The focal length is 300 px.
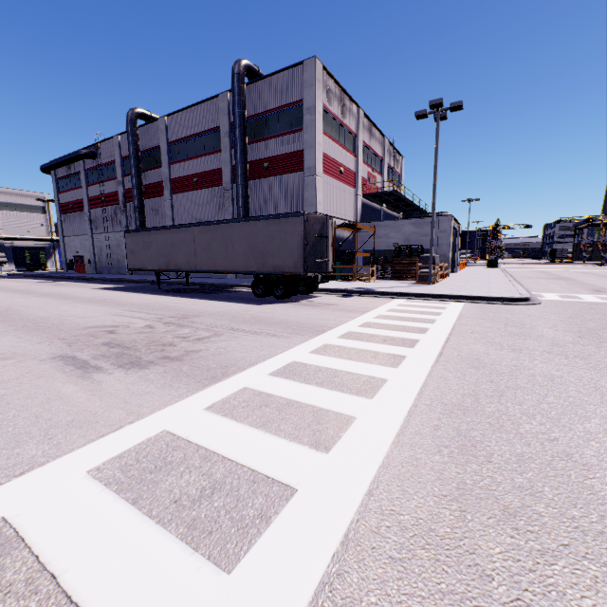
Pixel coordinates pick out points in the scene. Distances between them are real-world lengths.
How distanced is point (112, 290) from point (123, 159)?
2090 centimetres

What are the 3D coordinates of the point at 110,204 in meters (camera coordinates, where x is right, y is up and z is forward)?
(-22.42, 11.51, 35.25)

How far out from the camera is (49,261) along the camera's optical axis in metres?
62.2

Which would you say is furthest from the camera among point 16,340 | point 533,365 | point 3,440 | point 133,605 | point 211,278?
point 211,278

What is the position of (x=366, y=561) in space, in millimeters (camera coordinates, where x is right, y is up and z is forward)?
(420, -1720, 2020)

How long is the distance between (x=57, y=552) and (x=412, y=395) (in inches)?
160

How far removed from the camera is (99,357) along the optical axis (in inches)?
249

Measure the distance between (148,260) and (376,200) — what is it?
2290cm

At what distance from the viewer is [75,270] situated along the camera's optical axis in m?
41.9

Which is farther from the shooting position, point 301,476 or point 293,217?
point 293,217

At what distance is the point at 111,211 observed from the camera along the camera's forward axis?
35.3 m

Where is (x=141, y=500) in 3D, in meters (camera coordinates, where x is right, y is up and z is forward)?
(-1.36, -1.66, 2.55)

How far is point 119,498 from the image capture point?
2578 millimetres

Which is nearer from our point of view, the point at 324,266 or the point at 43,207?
the point at 324,266

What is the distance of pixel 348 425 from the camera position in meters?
3.66

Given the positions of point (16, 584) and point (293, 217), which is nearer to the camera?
point (16, 584)

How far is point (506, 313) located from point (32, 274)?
49.4 meters

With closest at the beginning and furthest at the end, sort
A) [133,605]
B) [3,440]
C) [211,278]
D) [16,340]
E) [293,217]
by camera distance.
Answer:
1. [133,605]
2. [3,440]
3. [16,340]
4. [293,217]
5. [211,278]

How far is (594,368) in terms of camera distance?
540cm

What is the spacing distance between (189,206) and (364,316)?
24.2m

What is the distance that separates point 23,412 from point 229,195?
78.7 ft

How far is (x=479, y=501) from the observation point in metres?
2.51

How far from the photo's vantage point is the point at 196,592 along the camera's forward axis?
72.7 inches
